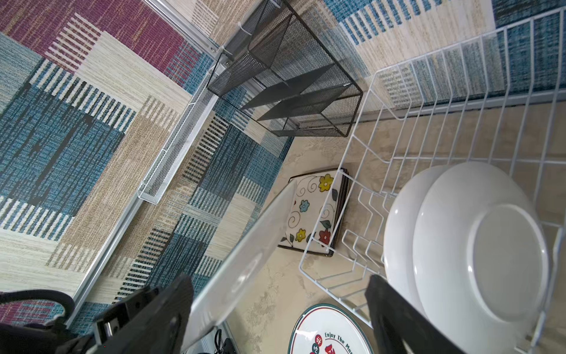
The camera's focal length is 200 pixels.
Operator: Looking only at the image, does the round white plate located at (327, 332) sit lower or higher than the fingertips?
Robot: lower
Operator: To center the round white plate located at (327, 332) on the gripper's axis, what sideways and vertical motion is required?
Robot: right: 0.095 metres, down: 0.363 metres
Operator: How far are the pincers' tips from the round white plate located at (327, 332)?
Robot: 0.411 metres
